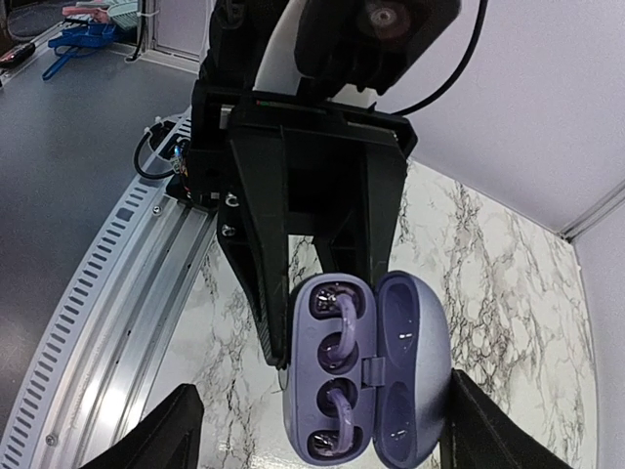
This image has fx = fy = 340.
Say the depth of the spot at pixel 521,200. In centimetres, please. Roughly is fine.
65
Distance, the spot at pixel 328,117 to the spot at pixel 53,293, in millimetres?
329
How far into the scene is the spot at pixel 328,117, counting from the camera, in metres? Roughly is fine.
0.13
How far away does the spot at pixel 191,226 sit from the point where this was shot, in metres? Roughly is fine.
0.37
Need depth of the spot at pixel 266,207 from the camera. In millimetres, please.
110
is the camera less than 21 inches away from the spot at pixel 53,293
Yes.
